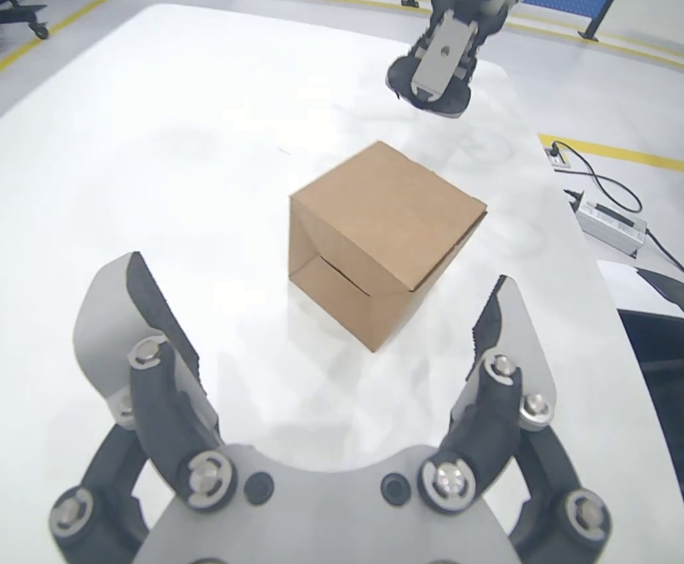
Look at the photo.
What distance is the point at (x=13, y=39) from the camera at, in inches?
~62.2 in.

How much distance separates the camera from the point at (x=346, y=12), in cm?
~222.6 cm.

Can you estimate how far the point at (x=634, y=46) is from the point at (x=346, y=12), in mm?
~2563 mm.

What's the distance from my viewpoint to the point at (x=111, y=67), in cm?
~34.8 cm.

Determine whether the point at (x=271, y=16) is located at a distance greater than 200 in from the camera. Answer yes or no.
No.

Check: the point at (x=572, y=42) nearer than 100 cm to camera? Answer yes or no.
No.

